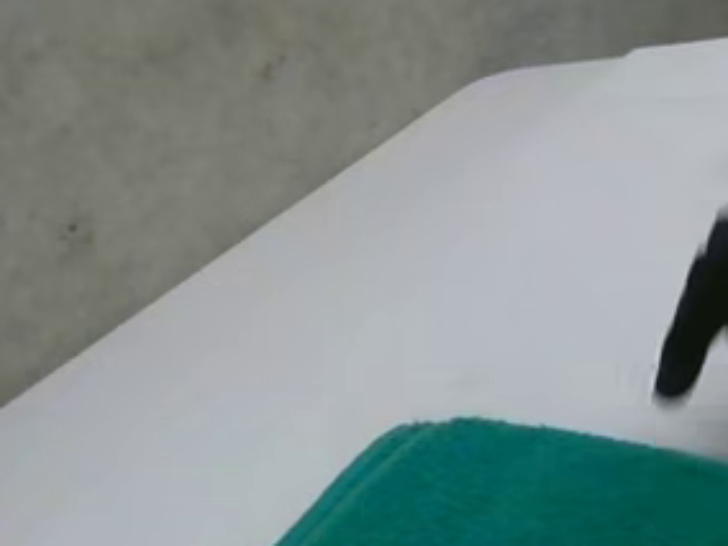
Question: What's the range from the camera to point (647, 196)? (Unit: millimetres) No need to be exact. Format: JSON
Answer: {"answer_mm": 578}

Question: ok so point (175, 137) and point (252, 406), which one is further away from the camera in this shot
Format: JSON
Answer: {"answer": "point (175, 137)"}

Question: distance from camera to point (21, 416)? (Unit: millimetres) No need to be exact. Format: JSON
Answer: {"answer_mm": 673}

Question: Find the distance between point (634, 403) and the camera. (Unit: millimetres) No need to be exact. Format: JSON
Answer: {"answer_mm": 413}

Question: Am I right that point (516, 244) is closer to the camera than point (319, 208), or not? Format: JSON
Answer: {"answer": true}

